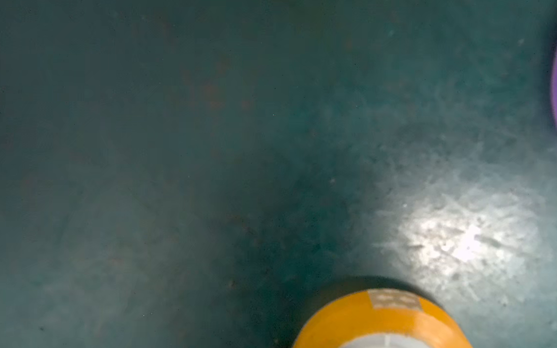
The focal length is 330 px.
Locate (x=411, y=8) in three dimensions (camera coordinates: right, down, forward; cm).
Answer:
(2.9, -3.3, 7.0)

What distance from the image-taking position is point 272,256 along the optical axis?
0.085 meters

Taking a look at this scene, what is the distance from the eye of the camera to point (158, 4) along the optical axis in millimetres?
77

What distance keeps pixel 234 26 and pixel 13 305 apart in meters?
0.092

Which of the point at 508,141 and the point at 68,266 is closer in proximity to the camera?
the point at 508,141

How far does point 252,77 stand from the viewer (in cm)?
7.8

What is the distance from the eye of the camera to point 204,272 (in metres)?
0.088

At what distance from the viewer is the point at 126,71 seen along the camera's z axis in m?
0.081

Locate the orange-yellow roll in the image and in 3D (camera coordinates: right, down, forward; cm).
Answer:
(436, 336), at (3.8, 3.6, 7.2)

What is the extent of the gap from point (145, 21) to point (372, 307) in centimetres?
7.9

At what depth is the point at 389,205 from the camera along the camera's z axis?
79mm

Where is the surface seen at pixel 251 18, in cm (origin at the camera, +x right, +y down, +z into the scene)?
(-0.5, -3.1, 7.5)

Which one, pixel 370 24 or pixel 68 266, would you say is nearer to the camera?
pixel 370 24

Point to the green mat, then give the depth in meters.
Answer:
(53, 167), 0.088 meters

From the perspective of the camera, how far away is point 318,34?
7.4 cm

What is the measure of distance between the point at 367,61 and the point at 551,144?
4.7 cm

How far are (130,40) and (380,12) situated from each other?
5.5 centimetres

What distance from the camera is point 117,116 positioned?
0.083 metres
